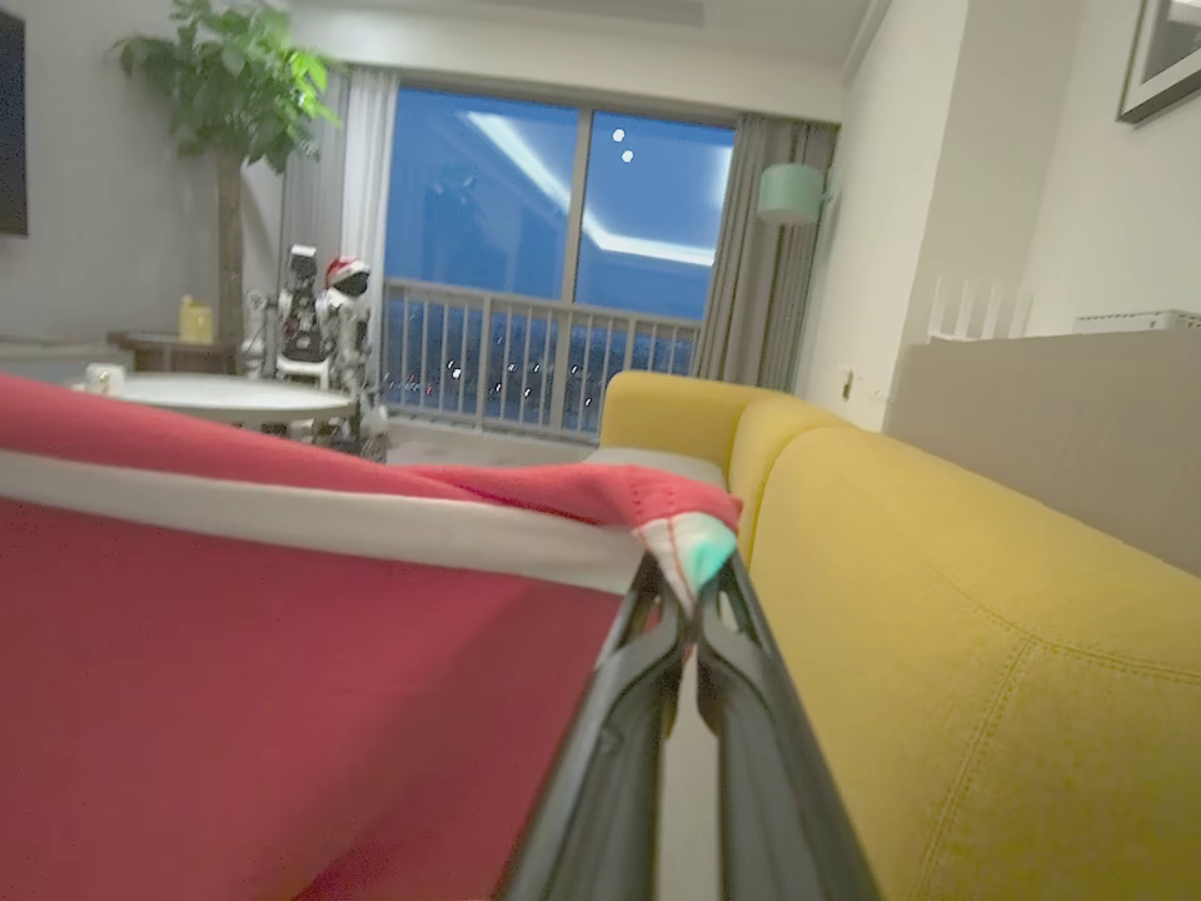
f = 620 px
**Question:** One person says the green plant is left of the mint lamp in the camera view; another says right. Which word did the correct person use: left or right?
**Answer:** left

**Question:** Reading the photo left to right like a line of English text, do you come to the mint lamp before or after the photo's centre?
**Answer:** after

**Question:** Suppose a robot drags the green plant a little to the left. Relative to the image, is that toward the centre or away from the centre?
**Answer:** away from the centre

